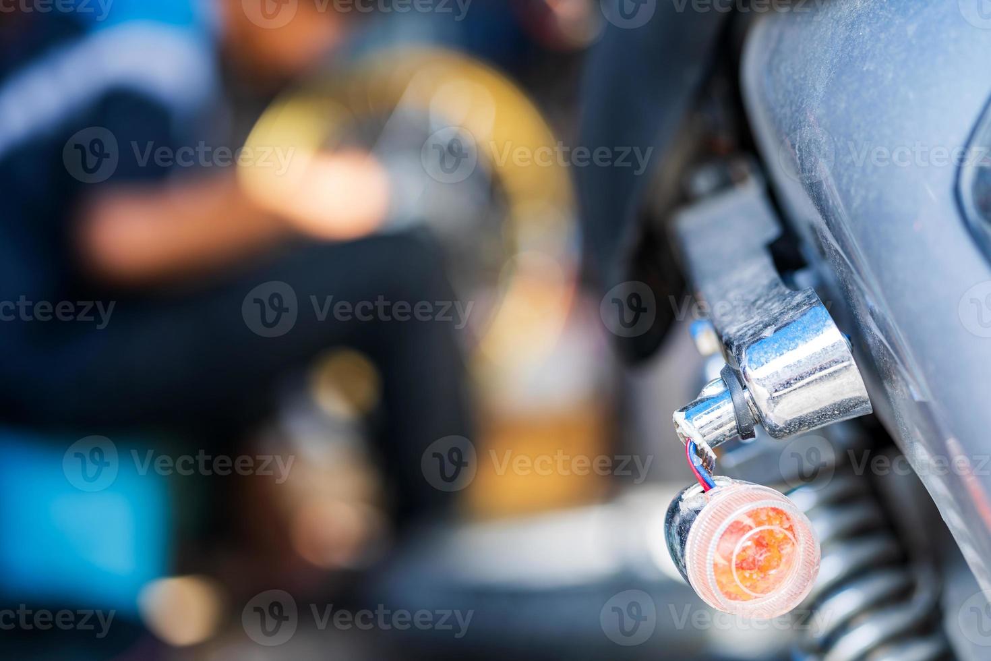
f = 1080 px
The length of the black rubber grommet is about 0.027 meters.
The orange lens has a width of 0.047 meters.
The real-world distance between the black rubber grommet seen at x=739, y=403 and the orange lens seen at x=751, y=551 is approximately 0.050 meters.
